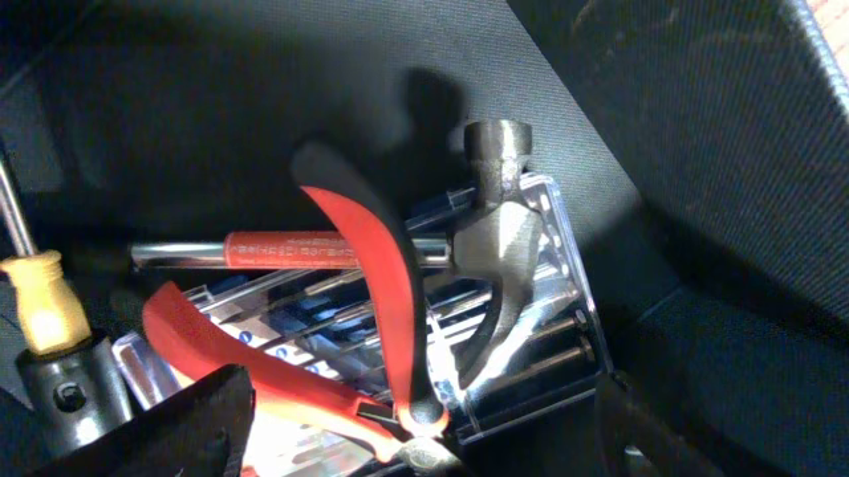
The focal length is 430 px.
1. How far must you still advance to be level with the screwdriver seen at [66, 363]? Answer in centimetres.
0.6 centimetres
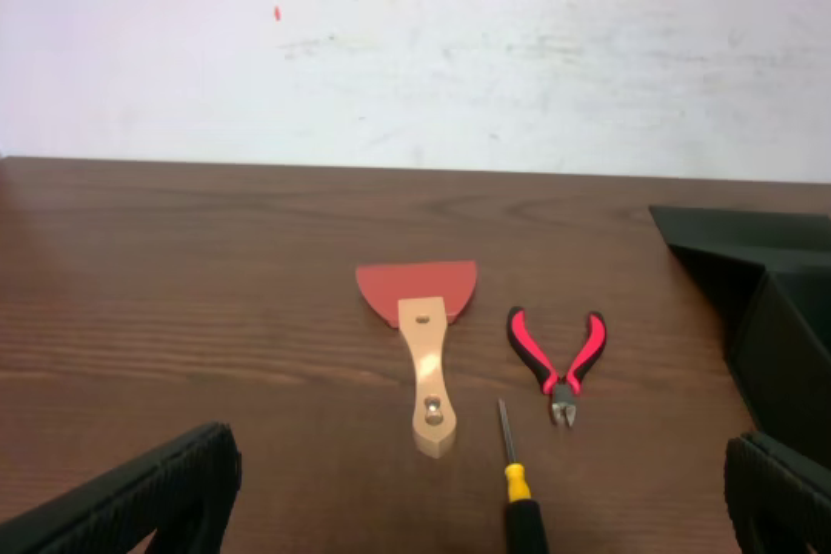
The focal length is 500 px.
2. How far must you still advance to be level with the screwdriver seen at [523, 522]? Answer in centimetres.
9.3 centimetres
